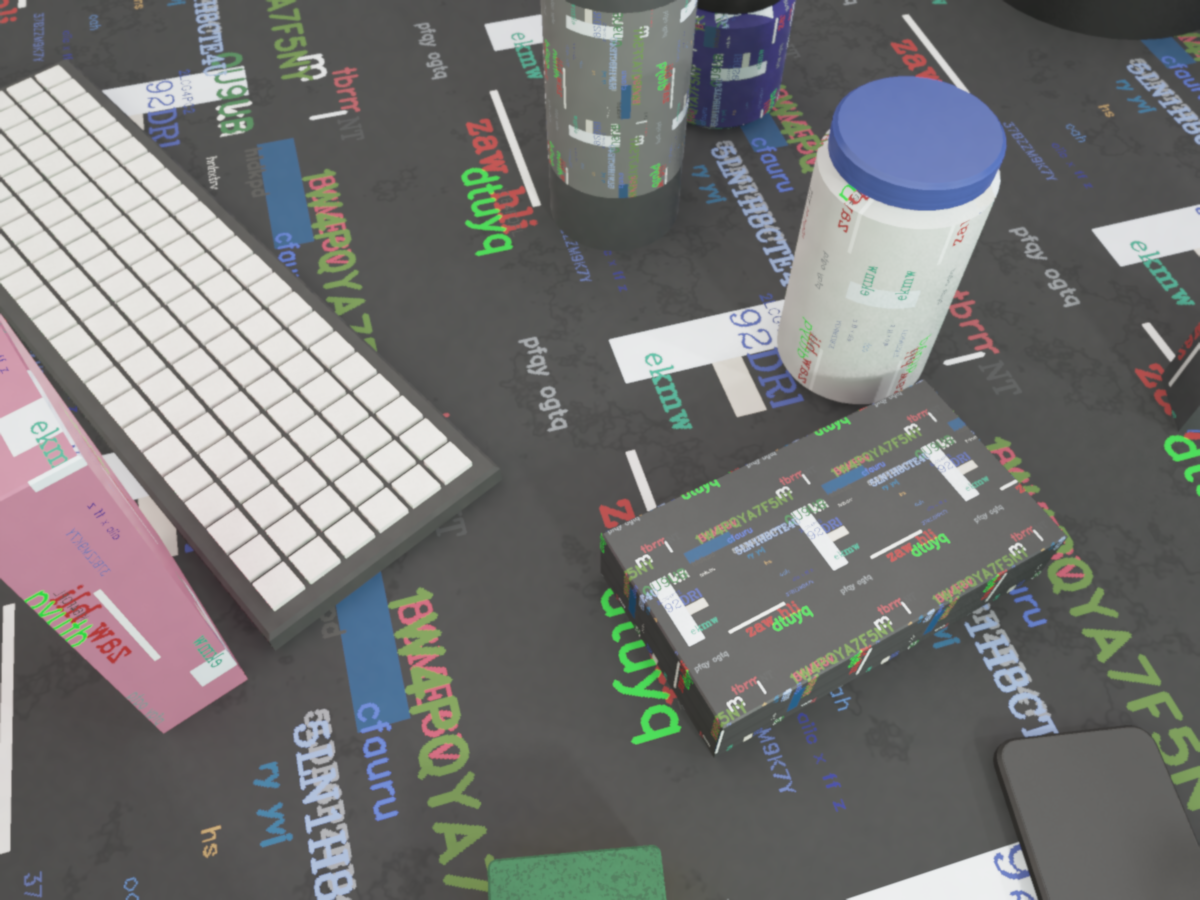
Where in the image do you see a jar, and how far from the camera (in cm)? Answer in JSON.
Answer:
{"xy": [887, 235], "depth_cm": 43.1}

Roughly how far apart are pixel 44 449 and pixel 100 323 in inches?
10.33

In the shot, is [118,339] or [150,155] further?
[150,155]

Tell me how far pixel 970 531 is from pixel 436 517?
0.784 ft

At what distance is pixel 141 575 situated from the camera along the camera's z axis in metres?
0.356

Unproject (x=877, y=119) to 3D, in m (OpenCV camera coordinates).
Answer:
(0.116, -0.138, 0.432)

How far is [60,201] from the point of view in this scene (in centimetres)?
59.0

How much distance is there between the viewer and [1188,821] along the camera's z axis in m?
0.409

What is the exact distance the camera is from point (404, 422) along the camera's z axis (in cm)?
50.4

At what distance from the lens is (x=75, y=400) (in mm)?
516

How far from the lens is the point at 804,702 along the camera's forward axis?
43.5cm

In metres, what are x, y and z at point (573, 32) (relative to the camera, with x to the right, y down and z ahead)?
(-0.012, -0.195, 0.484)

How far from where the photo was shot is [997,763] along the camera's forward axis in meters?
0.423

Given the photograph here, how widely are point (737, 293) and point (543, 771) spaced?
283 mm

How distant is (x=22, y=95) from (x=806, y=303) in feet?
1.654

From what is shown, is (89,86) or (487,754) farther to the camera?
(89,86)

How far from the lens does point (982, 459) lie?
46.8 centimetres

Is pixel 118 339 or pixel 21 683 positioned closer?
pixel 21 683
